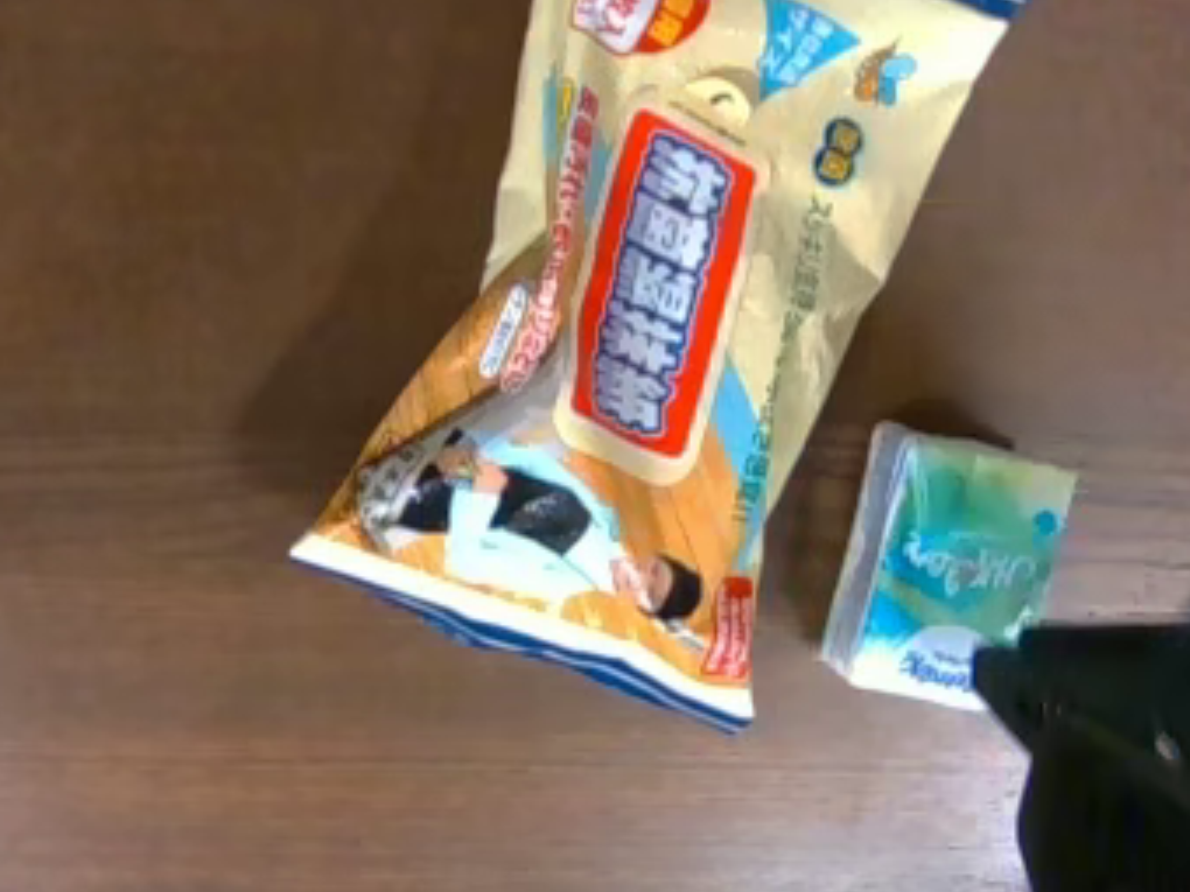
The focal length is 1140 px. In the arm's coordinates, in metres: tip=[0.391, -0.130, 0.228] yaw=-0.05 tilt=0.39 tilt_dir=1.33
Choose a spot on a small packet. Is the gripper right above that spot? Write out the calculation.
Small packet: pixel (957, 522)
Spot straight below the gripper: (413, 460)
Gap right in the image ≈ 0.153 m
Gap up in the image ≈ -0.020 m
Image right, in the arm's axes = (cos(yaw), sin(yaw)) = (cos(-0.05), sin(-0.05)) = (0.999, -0.050)
Image up, in the arm's axes = (-sin(yaw), cos(yaw)) = (0.050, 0.999)
Move = gap right × image right + gap up × image up = 0.153 × (0.999, -0.050) + (-0.020) × (0.050, 0.999) = (0.152, -0.028) m
New position = tip + move = (0.391, -0.130) + (0.152, -0.028) = (0.543, -0.158) m
Distance to move = √(0.152² + (-0.028)²) = 0.155 m
Lined up (within 0.02 m)? 0.155 ≥ 0.02, so no
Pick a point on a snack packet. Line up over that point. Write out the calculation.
Snack packet: pixel (764, 33)
Spot straight below the gripper: (413, 460)
Gap right in the image ≈ 0.093 m
Gap up in the image ≈ 0.113 m
Image right, in the arm's axes = (cos(yaw), sin(yaw)) = (cos(-0.05), sin(-0.05)) = (0.999, -0.050)
Image up, in the arm's axes = (-sin(yaw), cos(yaw)) = (0.050, 0.999)
Move = gap right × image right + gap up × image up = 0.093 × (0.999, -0.050) + 0.113 × (0.050, 0.999) = (0.099, 0.108) m
New position = tip + move = (0.391, -0.130) + (0.099, 0.108) = (0.490, -0.022) m
Distance to move = √(0.099² + 0.108²) = 0.147 m
Already lined up (within 0.02 m)? 0.147 ≥ 0.02, so no
